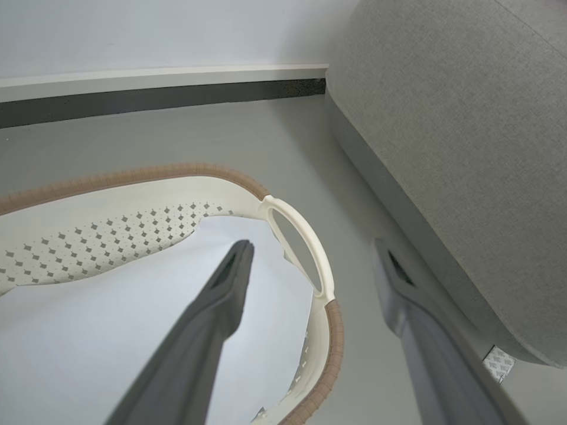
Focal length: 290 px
The seat at column 518, row 148 sits 11 inches from the camera.
The spot at pixel column 77, row 74 sits 16 inches from the camera.
The dark skirting at column 122, row 103 sits 19 inches from the camera.
The basket at column 105, row 177 sits 10 inches from the camera.
The spot at pixel column 138, row 282 sits 12 inches from the camera.
The spot at pixel column 3, row 114 sits 16 inches from the camera.
Of the spot at pixel column 80, row 42 and the spot at pixel column 514, row 239, the one nearer the lens is the spot at pixel column 514, row 239.
